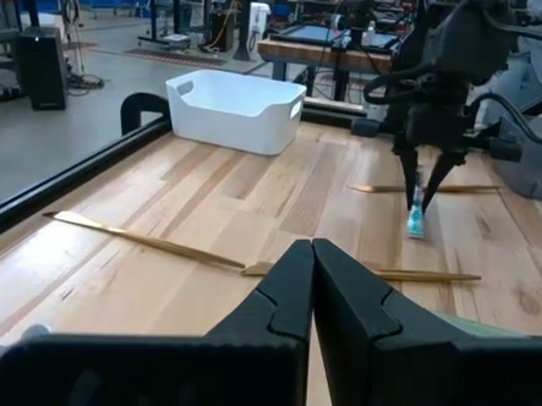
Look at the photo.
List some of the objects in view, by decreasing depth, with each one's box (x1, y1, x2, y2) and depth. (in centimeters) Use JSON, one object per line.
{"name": "black computer tower", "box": [207, 10, 235, 51], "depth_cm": 520.6}
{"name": "black computer tower", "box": [15, 27, 67, 110], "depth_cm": 323.1}
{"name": "white plastic bin", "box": [166, 70, 306, 155], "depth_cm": 54.5}
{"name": "wooden stick", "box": [44, 212, 246, 270], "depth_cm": 39.6}

